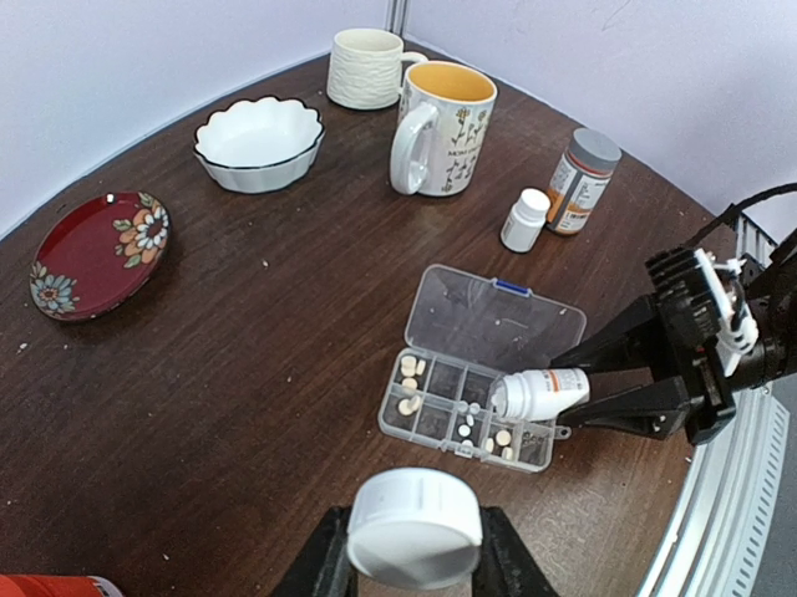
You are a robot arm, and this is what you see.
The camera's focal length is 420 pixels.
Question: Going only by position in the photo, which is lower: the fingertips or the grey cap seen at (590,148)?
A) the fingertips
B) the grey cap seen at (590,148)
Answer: A) the fingertips

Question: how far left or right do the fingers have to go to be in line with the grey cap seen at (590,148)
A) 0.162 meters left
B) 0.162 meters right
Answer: B) 0.162 meters right

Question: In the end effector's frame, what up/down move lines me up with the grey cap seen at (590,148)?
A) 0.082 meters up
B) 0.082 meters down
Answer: A) 0.082 meters up

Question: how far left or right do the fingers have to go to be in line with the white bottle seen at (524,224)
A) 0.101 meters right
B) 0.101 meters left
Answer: A) 0.101 meters right

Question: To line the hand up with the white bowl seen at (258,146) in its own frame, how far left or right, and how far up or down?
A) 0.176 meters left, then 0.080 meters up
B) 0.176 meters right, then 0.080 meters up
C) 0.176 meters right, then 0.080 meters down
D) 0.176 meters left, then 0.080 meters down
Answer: A) 0.176 meters left, then 0.080 meters up

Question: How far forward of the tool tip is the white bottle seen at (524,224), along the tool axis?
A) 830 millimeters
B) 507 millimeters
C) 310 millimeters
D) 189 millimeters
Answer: C) 310 millimeters

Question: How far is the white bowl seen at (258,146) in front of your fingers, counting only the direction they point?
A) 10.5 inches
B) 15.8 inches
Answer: B) 15.8 inches

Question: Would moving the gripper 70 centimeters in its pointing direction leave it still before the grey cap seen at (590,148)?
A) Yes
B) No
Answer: B) No

